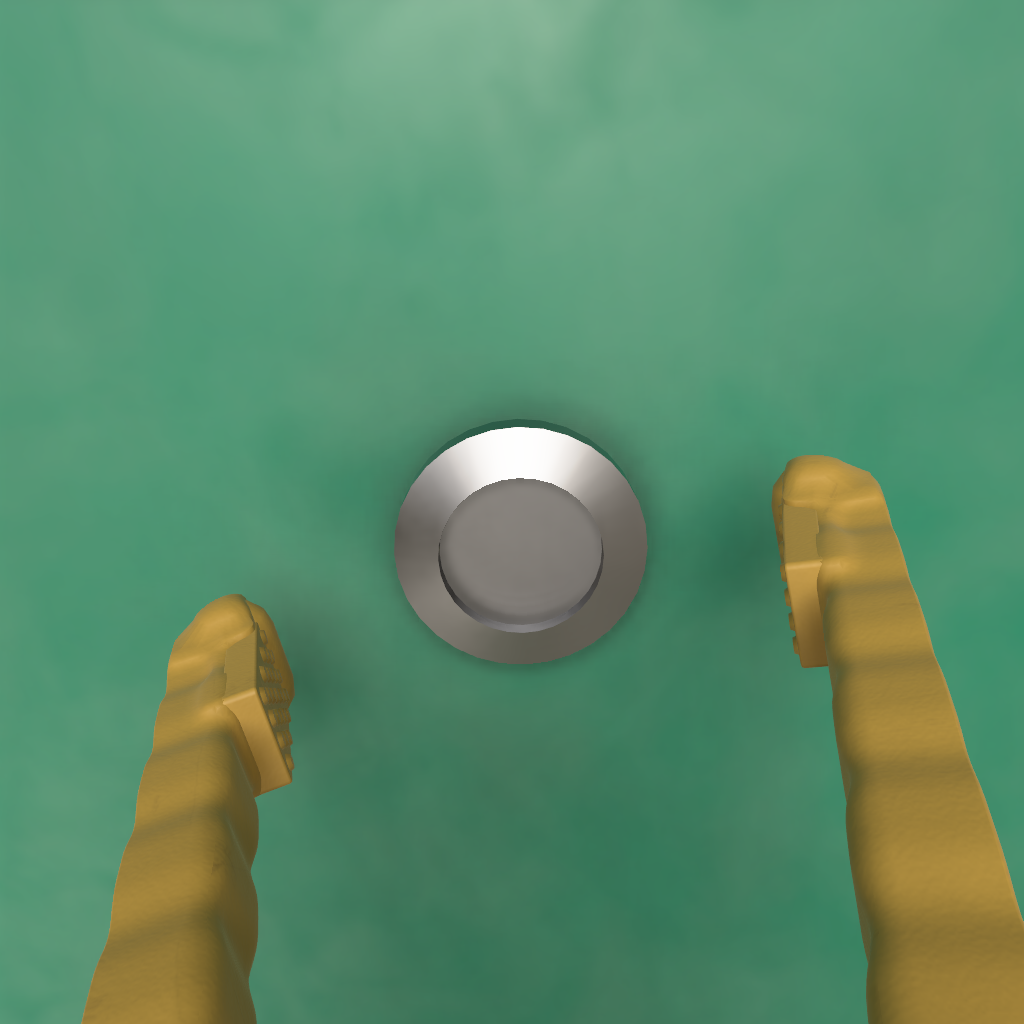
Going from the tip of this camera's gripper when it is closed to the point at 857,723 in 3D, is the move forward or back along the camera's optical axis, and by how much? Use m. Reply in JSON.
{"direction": "back", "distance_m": 0.079}

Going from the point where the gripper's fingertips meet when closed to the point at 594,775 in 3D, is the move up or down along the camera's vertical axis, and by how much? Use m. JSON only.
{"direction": "down", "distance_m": 0.053}

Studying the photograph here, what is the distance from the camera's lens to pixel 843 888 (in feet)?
0.768

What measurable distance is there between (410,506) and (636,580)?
0.173 ft

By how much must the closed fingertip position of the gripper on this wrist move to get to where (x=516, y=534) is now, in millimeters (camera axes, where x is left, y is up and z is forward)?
(1, 9, 21)

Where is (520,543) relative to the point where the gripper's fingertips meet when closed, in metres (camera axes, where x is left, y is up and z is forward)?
(0.001, 0.007, 0.022)

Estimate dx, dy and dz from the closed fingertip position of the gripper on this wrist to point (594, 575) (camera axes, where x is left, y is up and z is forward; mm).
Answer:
(-16, 0, 24)

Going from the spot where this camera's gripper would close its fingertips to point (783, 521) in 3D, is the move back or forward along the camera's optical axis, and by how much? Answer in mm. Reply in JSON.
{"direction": "back", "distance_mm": 27}

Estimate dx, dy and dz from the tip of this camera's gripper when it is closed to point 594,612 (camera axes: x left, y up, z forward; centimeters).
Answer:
(-1.6, -0.9, 2.4)

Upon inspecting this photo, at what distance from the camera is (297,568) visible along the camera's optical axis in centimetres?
20.5

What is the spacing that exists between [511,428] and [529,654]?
5.3 cm

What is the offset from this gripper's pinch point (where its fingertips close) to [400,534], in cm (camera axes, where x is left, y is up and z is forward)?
(2.7, 0.9, 2.0)

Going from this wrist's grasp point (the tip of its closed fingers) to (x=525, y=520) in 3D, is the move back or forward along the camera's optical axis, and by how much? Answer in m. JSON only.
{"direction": "forward", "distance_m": 0.020}

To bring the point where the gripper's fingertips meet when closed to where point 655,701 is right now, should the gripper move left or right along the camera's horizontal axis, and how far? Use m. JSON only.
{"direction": "right", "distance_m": 0.033}

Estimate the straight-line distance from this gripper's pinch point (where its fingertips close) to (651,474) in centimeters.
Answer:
4.4

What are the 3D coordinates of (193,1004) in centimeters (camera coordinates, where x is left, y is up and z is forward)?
(2.9, -4.5, 8.1)

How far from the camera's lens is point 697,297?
0.186m

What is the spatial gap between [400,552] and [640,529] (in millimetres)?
53

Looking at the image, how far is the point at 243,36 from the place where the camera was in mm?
170

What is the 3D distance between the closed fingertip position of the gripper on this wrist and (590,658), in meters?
0.048
